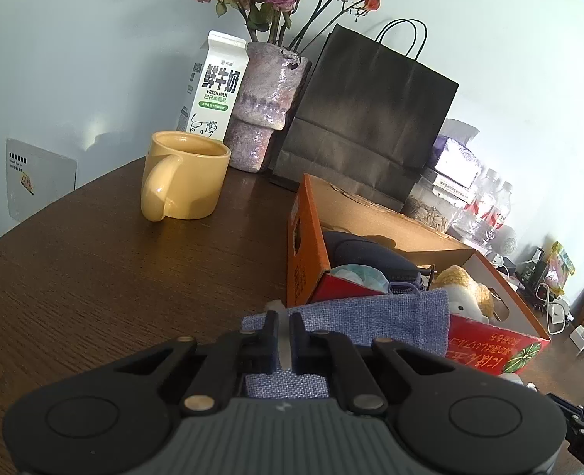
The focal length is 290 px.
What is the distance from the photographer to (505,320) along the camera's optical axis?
1.024ft

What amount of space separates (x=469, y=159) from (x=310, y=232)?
1.376ft

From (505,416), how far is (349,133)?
1.643 ft

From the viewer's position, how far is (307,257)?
0.22 m

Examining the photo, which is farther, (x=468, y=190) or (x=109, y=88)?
(x=109, y=88)

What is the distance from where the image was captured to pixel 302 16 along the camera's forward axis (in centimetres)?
45.9

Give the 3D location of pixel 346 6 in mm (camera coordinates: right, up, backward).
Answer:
(90, 368, -343)

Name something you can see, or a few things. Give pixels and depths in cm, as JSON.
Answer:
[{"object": "blue cloth pouch", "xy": [368, 318], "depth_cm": 17.1}, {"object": "red box", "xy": [490, 343], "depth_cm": 21.2}, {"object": "table", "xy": [93, 284], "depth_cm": 17.8}]

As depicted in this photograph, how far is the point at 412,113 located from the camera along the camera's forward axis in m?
0.46

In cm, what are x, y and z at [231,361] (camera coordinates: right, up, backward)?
(-1.7, -3.5, -7.5)

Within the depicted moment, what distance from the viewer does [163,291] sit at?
0.674ft

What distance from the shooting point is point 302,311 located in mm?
169

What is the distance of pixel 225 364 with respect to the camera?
0.07 metres

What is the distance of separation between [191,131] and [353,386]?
1.499ft

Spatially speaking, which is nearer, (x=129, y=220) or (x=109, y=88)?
(x=129, y=220)

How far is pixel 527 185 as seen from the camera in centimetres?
58.5

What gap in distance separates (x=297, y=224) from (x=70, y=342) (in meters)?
0.24

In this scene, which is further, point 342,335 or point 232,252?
point 232,252
